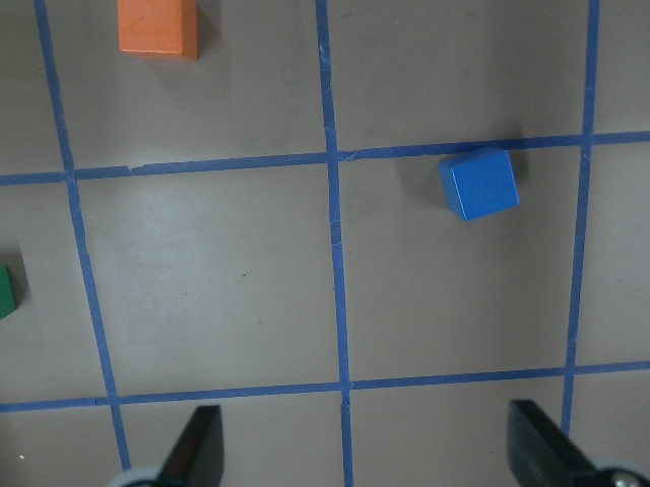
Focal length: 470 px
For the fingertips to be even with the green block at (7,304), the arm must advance 11.6 inches.
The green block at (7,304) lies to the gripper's left.
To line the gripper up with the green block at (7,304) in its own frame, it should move 12.8 inches to the left and 1.4 inches down.
